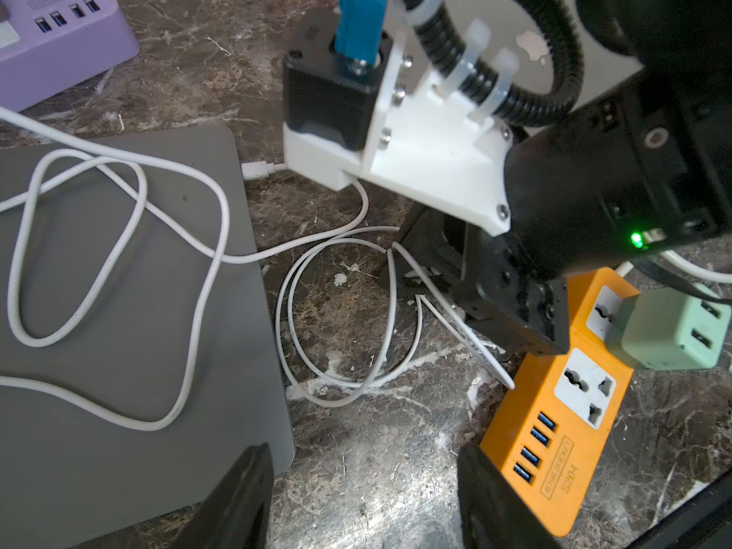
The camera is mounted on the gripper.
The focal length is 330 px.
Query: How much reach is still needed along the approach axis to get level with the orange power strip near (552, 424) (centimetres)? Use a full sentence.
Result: The forward distance from the fingertips along the gripper's axis to the orange power strip near (552, 424) is 7.5 centimetres.
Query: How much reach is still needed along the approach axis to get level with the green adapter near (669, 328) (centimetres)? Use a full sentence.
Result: The forward distance from the fingertips along the gripper's axis to the green adapter near (669, 328) is 8.3 centimetres.
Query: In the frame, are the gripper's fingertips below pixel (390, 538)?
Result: No.
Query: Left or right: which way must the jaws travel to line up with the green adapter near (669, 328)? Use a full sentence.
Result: Measured against the claw, the green adapter near (669, 328) lies right.
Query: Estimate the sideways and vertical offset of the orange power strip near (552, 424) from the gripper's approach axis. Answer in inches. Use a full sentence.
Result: Aligning the claw with the orange power strip near (552, 424) in the gripper's own frame takes 4.5 inches to the right and 2.9 inches down.
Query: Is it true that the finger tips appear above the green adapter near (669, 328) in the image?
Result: No.
